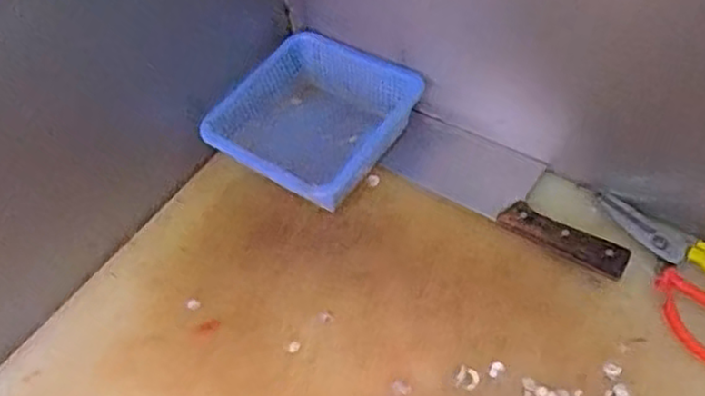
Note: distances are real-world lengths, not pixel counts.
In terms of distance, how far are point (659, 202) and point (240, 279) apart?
398 millimetres

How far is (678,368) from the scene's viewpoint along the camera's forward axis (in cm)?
57.3

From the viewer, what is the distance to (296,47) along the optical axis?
0.735 meters

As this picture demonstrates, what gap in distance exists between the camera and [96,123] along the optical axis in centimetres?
62.5

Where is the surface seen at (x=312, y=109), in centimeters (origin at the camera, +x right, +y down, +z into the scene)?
(-4.4, -9.7, 76.5)

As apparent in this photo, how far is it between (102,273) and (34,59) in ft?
0.780

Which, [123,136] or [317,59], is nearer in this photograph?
[123,136]

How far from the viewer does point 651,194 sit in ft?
2.139

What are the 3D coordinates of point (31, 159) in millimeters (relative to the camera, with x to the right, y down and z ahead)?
(-269, -32, 584)

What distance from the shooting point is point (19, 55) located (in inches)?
20.30

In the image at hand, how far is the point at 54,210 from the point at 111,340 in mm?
130

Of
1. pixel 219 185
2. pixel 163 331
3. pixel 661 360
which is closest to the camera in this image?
pixel 661 360

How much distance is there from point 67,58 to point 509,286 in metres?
0.423

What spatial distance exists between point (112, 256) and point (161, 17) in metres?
0.243

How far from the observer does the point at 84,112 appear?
60.7cm

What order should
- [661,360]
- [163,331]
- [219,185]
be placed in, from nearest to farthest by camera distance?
[661,360]
[163,331]
[219,185]

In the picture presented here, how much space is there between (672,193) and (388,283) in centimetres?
27.4

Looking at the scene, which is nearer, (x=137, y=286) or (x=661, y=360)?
(x=661, y=360)

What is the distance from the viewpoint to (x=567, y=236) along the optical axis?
631mm

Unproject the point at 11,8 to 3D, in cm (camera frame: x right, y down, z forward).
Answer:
(-23.6, -13.1, 48.2)

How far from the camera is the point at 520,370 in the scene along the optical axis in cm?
59.2

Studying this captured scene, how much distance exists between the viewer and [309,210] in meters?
0.701
